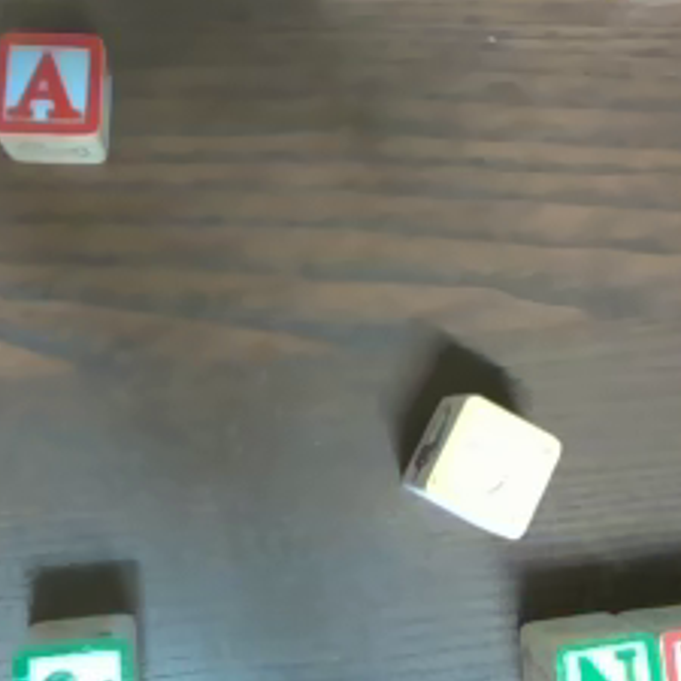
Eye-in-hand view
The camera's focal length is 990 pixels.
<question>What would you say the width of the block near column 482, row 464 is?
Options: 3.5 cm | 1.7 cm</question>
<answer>3.5 cm</answer>
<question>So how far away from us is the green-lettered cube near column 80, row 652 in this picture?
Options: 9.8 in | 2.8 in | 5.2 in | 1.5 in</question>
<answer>9.8 in</answer>
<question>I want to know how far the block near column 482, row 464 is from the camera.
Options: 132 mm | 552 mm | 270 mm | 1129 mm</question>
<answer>270 mm</answer>
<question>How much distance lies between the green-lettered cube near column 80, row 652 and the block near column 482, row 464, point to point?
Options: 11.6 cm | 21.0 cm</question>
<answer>11.6 cm</answer>
